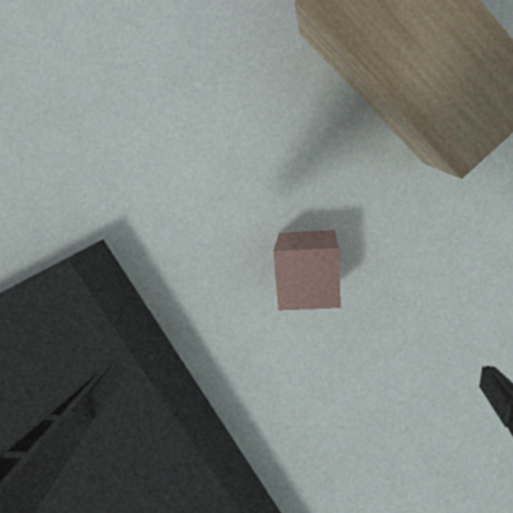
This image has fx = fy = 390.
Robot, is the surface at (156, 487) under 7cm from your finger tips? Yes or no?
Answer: no
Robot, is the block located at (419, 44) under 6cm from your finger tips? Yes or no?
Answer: no
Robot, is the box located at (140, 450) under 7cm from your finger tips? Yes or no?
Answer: no
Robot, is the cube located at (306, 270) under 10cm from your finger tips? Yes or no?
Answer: yes
